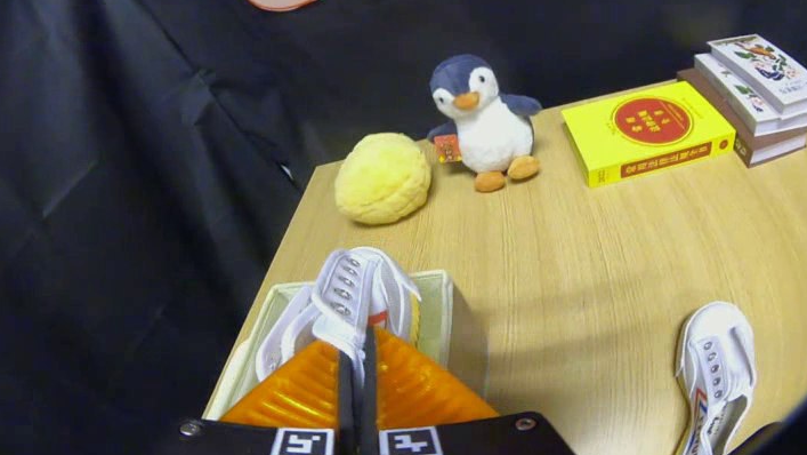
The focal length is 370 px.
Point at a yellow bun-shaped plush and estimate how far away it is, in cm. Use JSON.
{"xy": [384, 176], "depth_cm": 54.2}
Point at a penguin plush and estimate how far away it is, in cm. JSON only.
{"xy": [484, 119], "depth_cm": 51.3}
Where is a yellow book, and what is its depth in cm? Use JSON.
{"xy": [646, 132], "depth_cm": 41.7}
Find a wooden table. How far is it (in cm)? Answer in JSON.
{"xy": [618, 264], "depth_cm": 34.1}
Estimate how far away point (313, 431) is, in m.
0.066
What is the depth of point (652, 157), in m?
0.387
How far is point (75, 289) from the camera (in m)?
0.588
